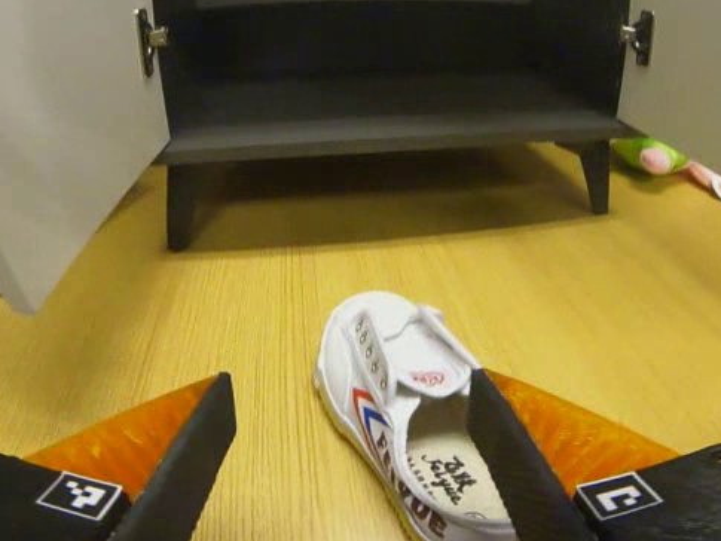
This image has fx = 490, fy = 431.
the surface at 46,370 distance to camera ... 31.7 centimetres
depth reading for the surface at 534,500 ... 9.4 centimetres
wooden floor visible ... yes
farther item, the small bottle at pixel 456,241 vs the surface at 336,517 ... small bottle not found
